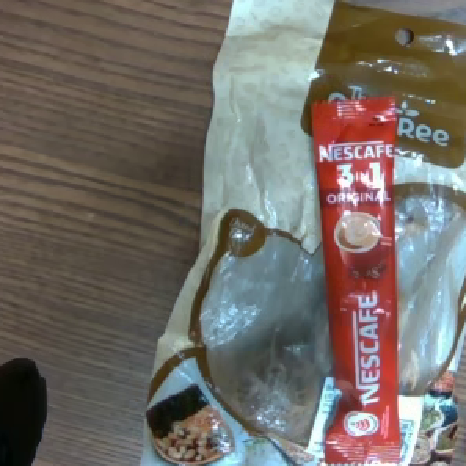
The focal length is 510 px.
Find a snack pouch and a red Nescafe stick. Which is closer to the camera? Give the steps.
Snack pouch: at (243, 394), depth ~ 22.7 cm
Red Nescafe stick: at (352, 123), depth ~ 20.1 cm
Comparison: 20.1 < 22.7
Closer to the camera: red Nescafe stick
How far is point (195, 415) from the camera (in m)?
0.231
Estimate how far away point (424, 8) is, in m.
0.225
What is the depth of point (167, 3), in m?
0.229
